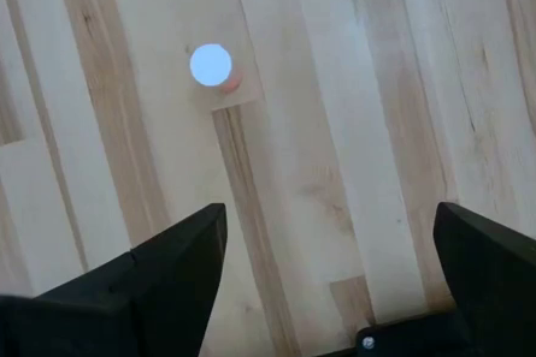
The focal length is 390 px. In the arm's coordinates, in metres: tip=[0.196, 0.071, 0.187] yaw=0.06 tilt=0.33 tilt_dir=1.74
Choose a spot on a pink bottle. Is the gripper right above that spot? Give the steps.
Pink bottle: at (212, 65)
Going straight down, the gripper lands at: (321, 169)
Gap right in the image ≈ -0.069 m
Gap up in the image ≈ 0.070 m
Image right, in the arm's axes = (cos(yaw), sin(yaw)) = (cos(0.06), sin(0.06)) = (0.998, 0.060)
Image up, in the arm's axes = (-sin(yaw), cos(yaw)) = (-0.060, 0.998)
Move = gap right × image right + gap up × image up = -0.069 × (0.998, 0.060) + 0.070 × (-0.060, 0.998) = (-0.073, 0.066) m
Target = tip + move = (0.196, 0.071) + (-0.073, 0.066) = (0.123, 0.137) m
Distance to move = √((-0.073)² + 0.066²) = 0.098 m
Lined up (within 0.02 m)? 0.098 ≥ 0.02, so no
